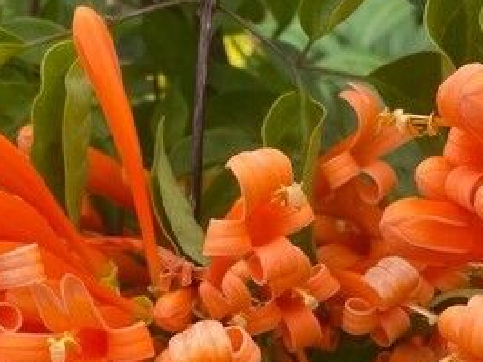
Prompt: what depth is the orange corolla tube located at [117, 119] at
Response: 44.1 centimeters.

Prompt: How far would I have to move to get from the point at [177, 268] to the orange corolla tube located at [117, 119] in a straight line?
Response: 3.8 centimeters.

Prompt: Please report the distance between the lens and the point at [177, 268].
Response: 45.6 centimeters.

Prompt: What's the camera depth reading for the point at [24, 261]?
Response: 41.6 centimeters.

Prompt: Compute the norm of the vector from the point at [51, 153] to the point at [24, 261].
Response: 5.6 centimeters.

